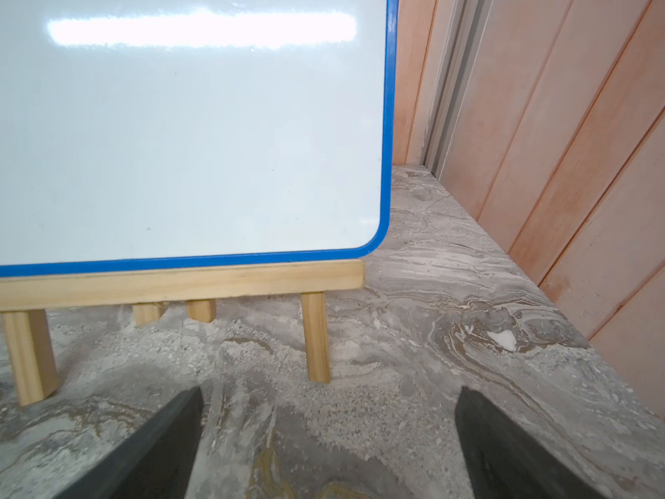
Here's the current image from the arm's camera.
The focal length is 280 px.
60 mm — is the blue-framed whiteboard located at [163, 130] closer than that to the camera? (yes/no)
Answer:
No.
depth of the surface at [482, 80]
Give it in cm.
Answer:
Around 40.3 cm.
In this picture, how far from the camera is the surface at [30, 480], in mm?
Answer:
Around 151 mm.
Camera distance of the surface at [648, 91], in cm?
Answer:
Around 22.9 cm.
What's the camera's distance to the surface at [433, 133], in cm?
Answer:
Around 47.2 cm.
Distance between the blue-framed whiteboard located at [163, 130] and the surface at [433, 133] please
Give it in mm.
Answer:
Around 438 mm.
